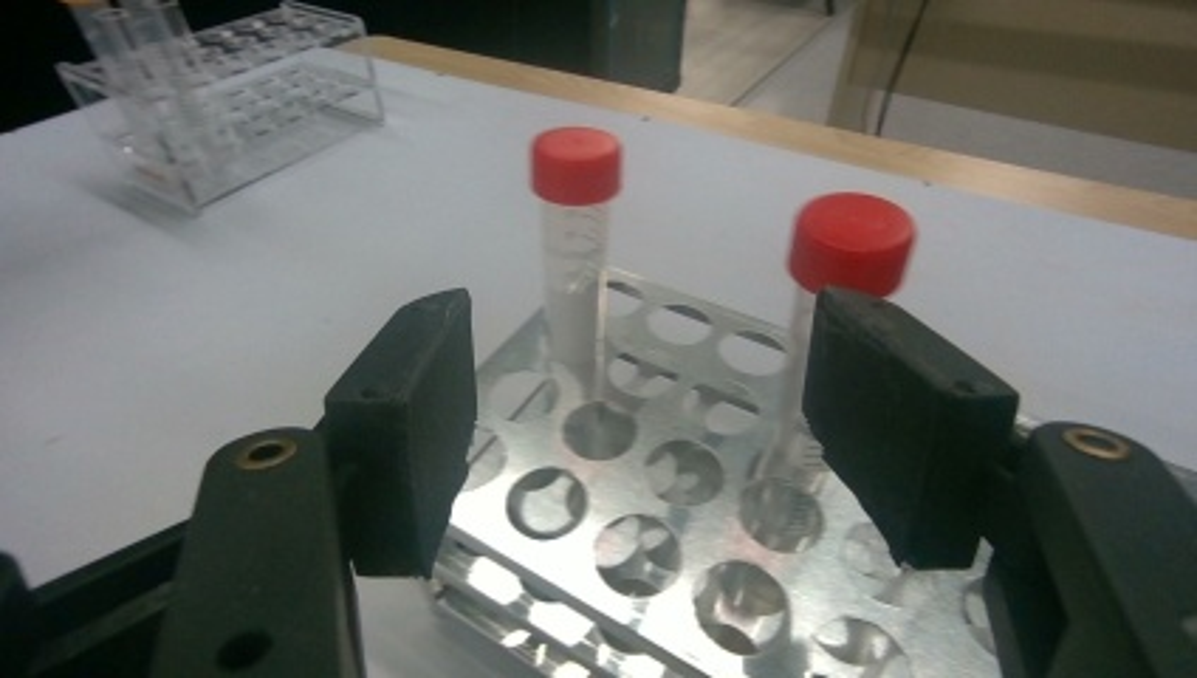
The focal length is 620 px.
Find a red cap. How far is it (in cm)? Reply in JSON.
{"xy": [574, 151], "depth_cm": 13.6}
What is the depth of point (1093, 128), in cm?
122.7
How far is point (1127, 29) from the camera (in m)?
1.122
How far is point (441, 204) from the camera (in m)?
0.375
